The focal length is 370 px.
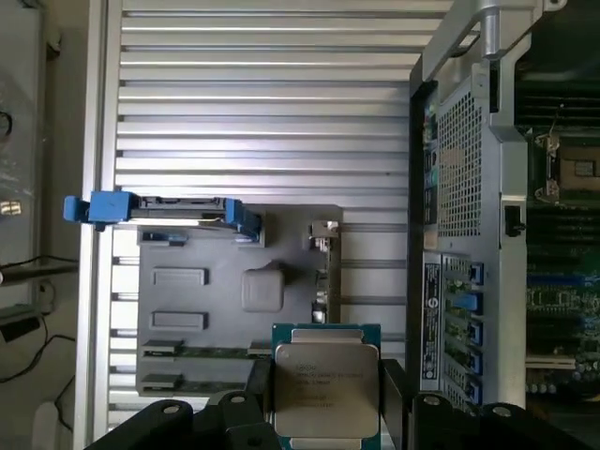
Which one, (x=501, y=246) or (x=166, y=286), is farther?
(x=166, y=286)

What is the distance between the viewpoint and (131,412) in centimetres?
39.6

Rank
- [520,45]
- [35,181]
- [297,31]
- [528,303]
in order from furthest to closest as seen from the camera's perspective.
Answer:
[35,181] > [297,31] > [528,303] > [520,45]

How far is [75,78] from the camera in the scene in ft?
4.061

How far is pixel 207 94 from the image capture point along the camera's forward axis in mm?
408

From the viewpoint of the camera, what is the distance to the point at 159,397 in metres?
0.363

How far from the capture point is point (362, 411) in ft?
0.423

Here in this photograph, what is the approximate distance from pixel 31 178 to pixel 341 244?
1111mm

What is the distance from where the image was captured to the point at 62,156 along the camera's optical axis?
1222 mm

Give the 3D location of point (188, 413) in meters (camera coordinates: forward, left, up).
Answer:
(0.092, 0.028, -0.047)

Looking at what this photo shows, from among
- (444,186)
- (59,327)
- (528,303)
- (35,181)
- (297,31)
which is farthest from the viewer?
(59,327)

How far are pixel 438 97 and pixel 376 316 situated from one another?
22.8 cm

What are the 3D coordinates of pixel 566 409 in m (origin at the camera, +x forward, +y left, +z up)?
(0.347, -0.254, -0.171)

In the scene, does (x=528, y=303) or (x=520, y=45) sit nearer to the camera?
(x=520, y=45)

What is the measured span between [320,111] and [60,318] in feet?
4.019

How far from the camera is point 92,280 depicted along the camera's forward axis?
39.9cm

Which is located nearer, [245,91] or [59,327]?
[245,91]

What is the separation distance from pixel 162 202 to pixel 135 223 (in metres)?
0.024

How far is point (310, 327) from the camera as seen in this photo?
0.470 ft

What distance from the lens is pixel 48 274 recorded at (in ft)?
1.873

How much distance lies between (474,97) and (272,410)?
23.2cm

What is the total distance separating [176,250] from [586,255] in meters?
0.426

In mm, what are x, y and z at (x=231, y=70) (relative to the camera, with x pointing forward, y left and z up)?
(409, 76, 176)
